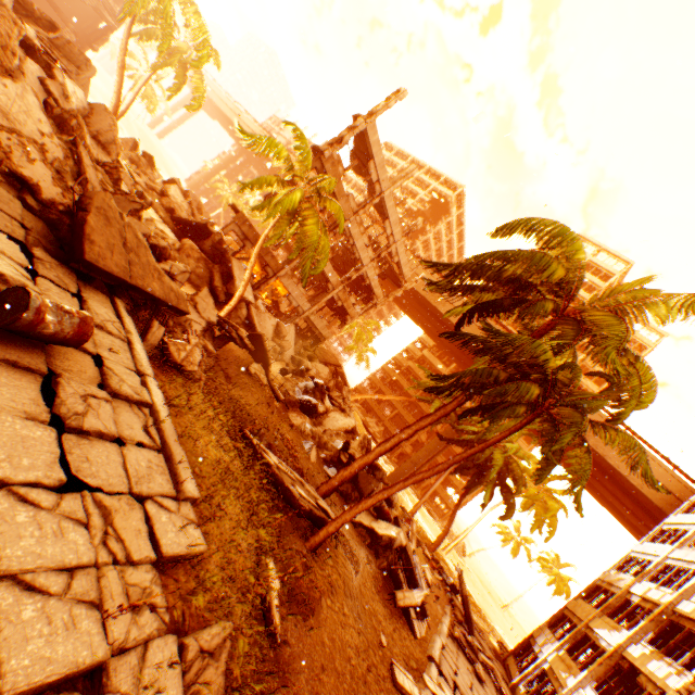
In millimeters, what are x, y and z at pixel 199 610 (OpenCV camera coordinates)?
(-1791, 3182, 4199)

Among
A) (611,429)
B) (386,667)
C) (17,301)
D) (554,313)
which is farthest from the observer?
(554,313)

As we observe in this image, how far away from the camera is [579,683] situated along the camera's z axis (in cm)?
1541

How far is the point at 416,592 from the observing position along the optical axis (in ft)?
40.9

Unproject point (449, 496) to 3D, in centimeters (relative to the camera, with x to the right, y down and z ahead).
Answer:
(1640, 2412, 5612)

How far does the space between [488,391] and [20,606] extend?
713cm

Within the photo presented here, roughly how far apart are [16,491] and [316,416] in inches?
635

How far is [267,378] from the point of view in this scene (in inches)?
655

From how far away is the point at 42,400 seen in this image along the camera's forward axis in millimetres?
4160

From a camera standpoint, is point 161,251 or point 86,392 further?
point 161,251

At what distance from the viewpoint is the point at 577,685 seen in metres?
15.4

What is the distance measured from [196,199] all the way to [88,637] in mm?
35422

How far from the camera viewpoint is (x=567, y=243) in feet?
30.6

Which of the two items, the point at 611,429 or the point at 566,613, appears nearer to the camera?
the point at 611,429

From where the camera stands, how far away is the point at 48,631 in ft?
8.84

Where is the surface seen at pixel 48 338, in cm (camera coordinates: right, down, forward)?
(-380, -12, 442)

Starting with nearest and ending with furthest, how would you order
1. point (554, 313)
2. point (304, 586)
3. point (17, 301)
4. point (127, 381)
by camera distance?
point (17, 301) < point (127, 381) < point (304, 586) < point (554, 313)

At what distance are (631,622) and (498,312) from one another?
59.7ft

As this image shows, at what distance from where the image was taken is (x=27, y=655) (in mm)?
2496

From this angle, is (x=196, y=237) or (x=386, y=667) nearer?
(x=386, y=667)

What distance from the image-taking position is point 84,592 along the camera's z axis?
3115 mm

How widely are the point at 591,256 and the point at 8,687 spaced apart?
228ft

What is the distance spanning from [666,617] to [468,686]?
981 centimetres
